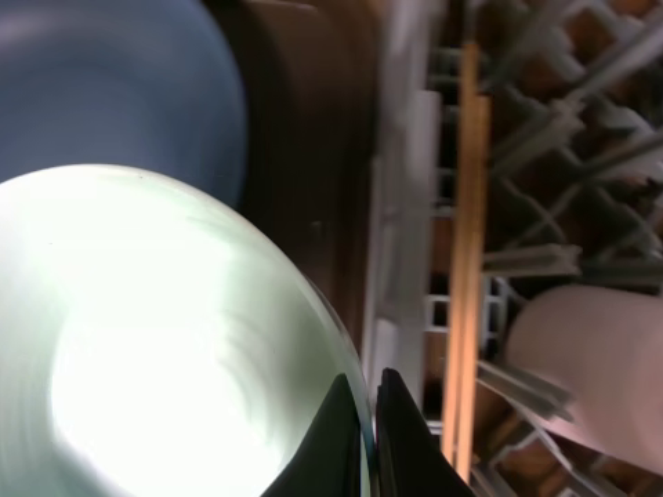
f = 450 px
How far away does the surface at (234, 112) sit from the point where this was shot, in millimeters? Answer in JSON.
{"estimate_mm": 254}
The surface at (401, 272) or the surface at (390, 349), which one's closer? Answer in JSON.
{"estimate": "surface at (401, 272)"}
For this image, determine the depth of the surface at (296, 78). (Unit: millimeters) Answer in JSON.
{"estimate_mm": 255}
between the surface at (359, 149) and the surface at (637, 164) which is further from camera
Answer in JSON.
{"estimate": "surface at (359, 149)"}
